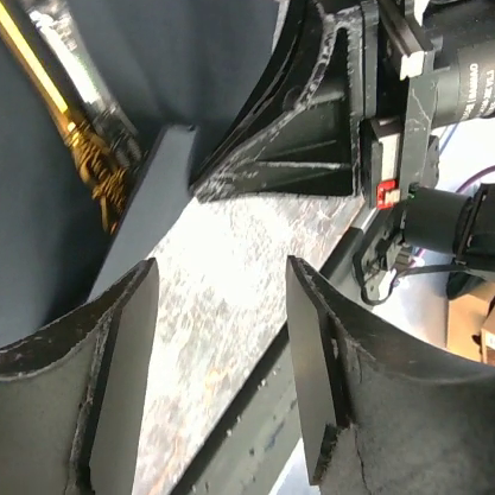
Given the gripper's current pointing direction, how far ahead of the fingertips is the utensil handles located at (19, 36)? Still 69 mm.
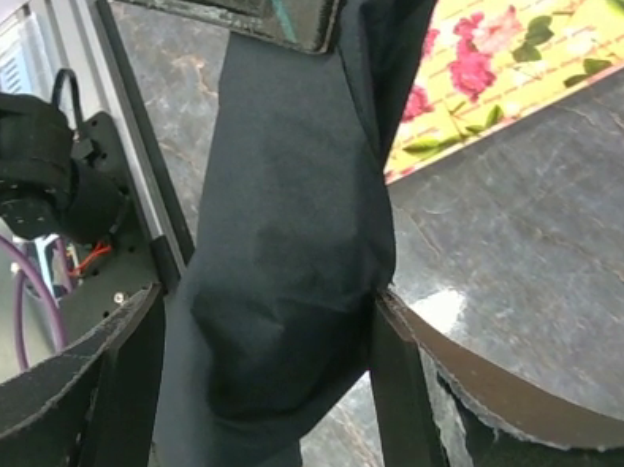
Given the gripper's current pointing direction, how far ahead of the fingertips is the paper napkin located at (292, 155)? Still 14 mm.
